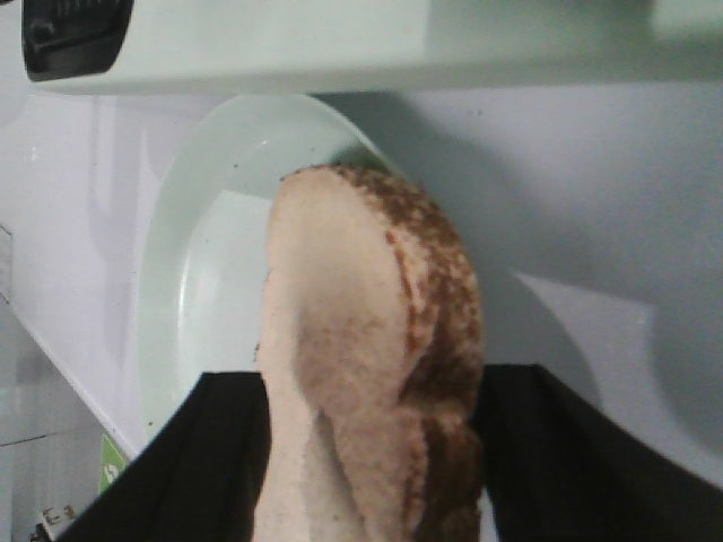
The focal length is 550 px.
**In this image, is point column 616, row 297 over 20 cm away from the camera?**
Nope

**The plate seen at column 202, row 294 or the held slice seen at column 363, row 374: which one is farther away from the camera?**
The plate is the more distant one.

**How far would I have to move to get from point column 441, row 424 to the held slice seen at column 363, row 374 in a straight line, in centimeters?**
Around 1.9 cm, point to point.

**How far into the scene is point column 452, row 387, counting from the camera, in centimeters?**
Roughly 10.2 cm from the viewpoint.

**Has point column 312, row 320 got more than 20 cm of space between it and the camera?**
Nope

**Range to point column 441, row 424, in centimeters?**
That's 10.0 cm.

